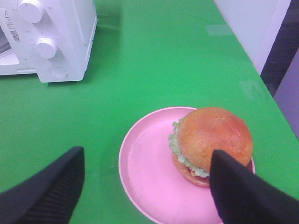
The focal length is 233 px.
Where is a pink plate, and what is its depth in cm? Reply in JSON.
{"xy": [149, 172], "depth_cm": 37.9}
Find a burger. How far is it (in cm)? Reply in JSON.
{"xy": [213, 142], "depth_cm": 30.9}
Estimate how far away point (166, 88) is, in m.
0.515
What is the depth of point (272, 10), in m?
0.487
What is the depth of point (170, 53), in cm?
59.8
